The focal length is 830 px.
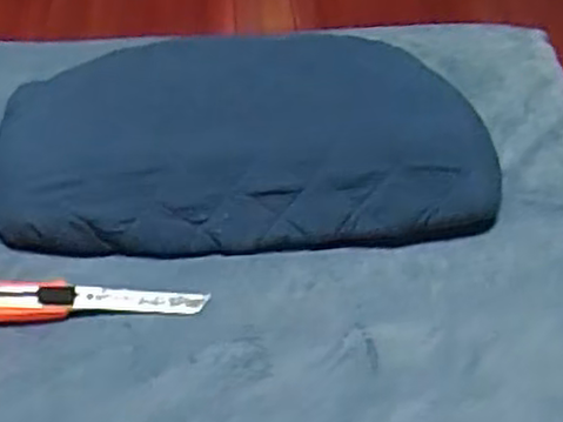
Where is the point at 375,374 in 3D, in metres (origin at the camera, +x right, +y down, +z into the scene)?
(0.068, 0.117, 0.607)

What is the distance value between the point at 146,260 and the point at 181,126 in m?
0.116

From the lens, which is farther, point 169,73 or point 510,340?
point 169,73

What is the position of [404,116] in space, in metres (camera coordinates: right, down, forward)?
(0.104, -0.079, 0.697)

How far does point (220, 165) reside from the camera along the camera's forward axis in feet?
2.221

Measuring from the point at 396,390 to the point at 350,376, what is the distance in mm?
34

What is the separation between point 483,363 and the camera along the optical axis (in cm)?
60.6

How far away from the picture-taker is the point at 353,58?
74.4 centimetres

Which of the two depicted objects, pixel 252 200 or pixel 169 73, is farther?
pixel 169 73

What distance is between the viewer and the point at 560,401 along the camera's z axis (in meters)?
0.587

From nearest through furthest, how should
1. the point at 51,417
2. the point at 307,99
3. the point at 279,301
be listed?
the point at 51,417, the point at 279,301, the point at 307,99

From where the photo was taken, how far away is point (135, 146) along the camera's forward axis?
681 millimetres

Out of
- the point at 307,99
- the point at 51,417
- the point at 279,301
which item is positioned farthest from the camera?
the point at 307,99

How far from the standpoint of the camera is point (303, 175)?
67.6 cm

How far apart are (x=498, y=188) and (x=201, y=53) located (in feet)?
0.968

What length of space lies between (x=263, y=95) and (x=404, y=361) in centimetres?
25.2

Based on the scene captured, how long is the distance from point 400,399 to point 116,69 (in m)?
0.384

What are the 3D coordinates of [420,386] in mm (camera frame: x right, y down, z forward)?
(98, 124, 599)

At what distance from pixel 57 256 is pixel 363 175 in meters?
0.253

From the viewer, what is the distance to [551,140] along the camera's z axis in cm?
76.4

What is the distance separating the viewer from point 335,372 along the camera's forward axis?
606 millimetres

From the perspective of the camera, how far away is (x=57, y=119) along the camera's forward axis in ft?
2.359

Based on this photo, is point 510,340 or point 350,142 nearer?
point 510,340
